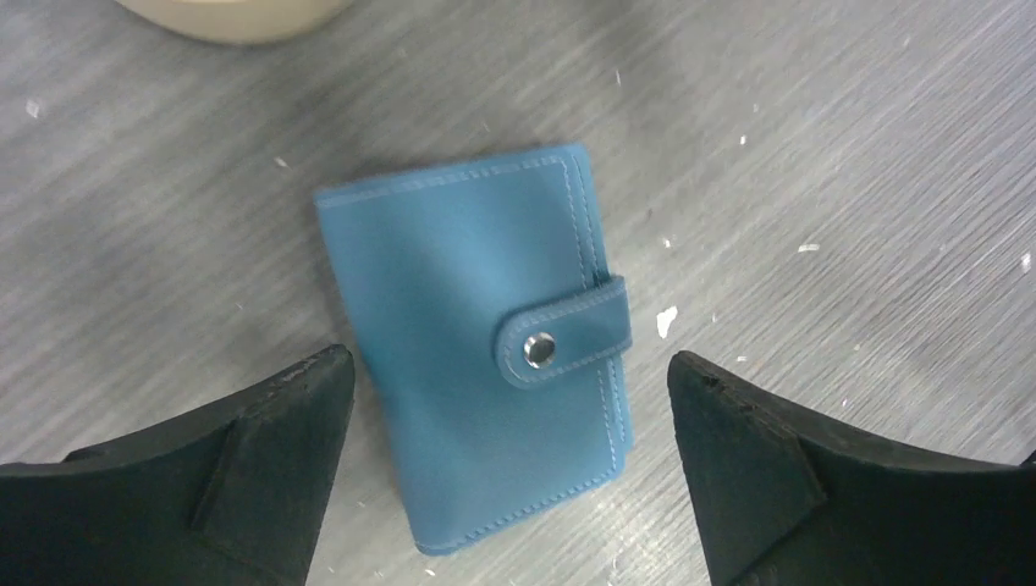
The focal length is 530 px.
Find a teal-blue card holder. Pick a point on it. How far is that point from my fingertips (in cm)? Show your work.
Where the fingertips would meet: at (508, 359), depth ≈ 14.9 cm
Teal-blue card holder: at (464, 368), depth ≈ 14.0 cm
Ahead = object depth - fingertip depth = 14.0 - 14.9 = -0.9 cm
Right of the fingertips ≈ -1.2 cm
Down from the fingertips ≈ 0.1 cm
Distance = sqrt(ahead^2 + right^2 + down^2) = sqrt((-0.9)^2 + (-1.2)^2 + 0.1^2) = 1.5 cm
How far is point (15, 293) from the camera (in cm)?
12.9
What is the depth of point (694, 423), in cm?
12.7
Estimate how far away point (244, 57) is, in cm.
13.4
